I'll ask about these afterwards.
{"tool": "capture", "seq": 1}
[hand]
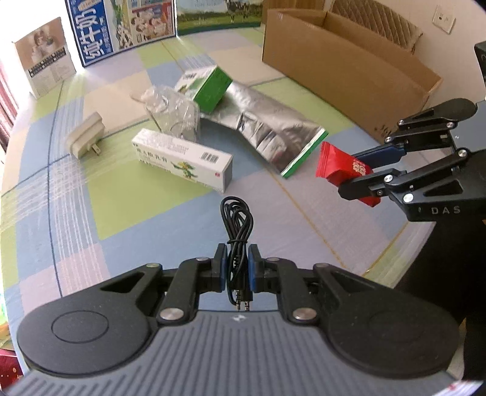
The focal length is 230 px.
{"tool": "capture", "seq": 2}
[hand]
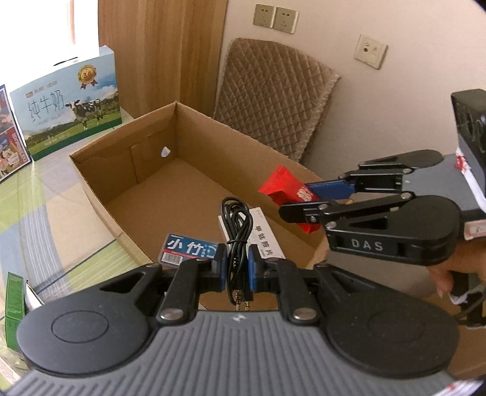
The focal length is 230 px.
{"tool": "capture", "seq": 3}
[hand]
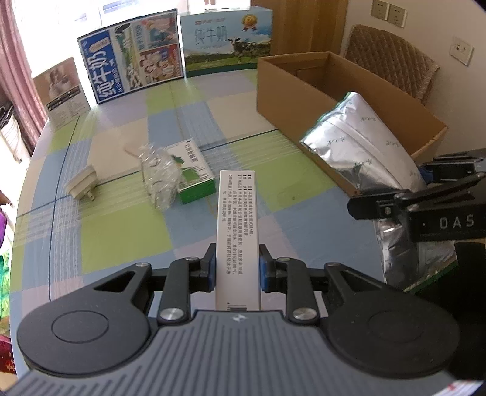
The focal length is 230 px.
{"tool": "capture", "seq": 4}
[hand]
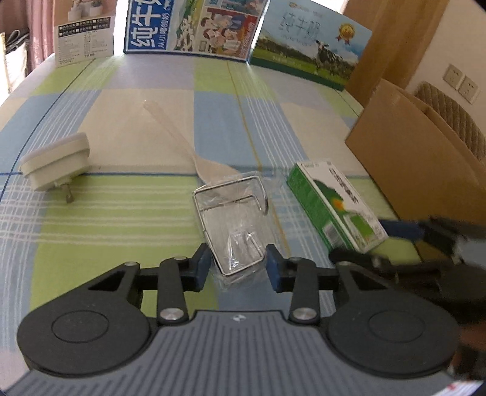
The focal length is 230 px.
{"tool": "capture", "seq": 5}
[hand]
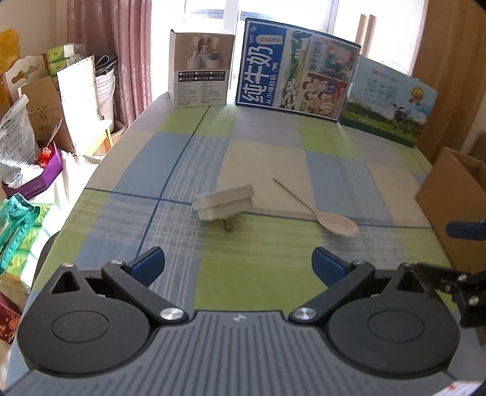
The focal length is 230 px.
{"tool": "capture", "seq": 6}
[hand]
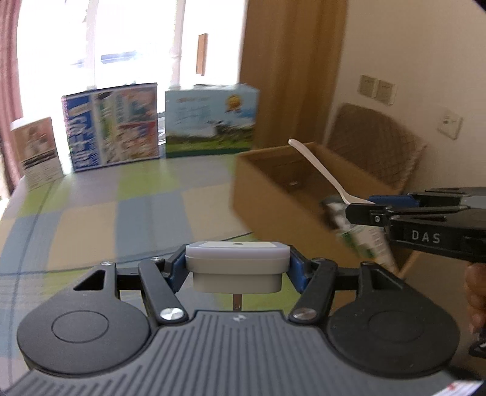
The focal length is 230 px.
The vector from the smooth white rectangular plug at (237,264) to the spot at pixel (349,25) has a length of 108.6 cm.
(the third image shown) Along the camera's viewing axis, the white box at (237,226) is 13.9 cm out.
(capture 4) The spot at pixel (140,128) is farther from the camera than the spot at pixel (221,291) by 8.6 cm.
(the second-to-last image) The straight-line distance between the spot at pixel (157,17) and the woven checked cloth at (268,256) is 148.3 cm.
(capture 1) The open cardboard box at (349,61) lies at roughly 27.7 cm from the camera.
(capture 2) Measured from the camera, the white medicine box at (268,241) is 32.5 cm away.
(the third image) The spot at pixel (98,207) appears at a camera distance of 32.6 cm.
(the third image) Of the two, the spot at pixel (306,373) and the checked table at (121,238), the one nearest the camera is the spot at pixel (306,373).
